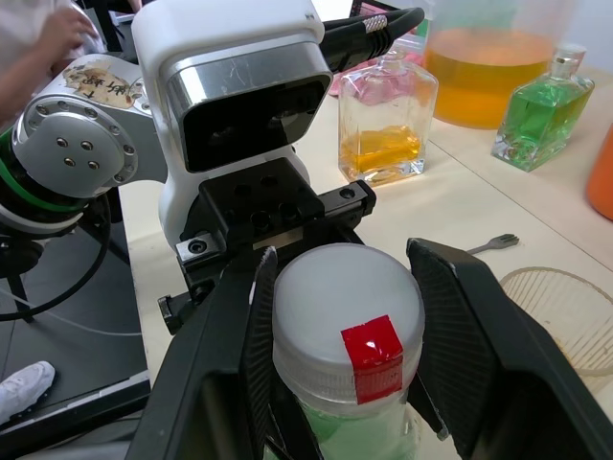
How distant is point (52, 163) from the cap at (346, 306)? (Unit: cm) Roughly is fine.
=> 18 cm.
Estimate how far from the lens point (162, 64) is. (Unit: cm) Roughly is fine.
=> 9 cm.
Need depth of the cap at (346, 306) from the camera. (Unit: cm) Roughly is fine.
=> 9 cm.
Would point (52, 163) be farther from the viewpoint than point (298, 325)? Return a boolean.
=> True
What's the 3D distance point (317, 377) to point (295, 114)? (Unit: cm) Roughly is fine.
=> 7 cm.
